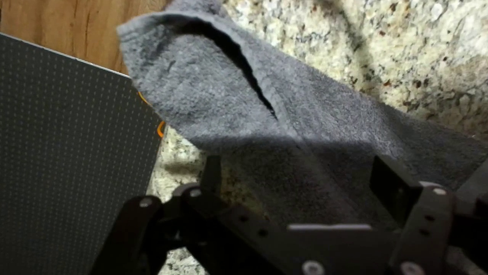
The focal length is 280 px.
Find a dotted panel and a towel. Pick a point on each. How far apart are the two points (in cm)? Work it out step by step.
Dotted panel: pixel (68, 153), depth ≈ 118.7 cm
Towel: pixel (213, 84), depth ≈ 17.2 cm
Gap across the image ≈ 73.8 cm
Depth gap = 118.7 − 17.2 = 101.5 cm
Distance = √(gap across the image² + depth gap²) = √(73.8² + 101.5²) = 125.5 cm
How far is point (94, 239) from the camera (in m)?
1.38
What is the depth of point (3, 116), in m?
1.11
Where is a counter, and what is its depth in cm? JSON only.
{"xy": [416, 42], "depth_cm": 23.4}
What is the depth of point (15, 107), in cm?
109.9
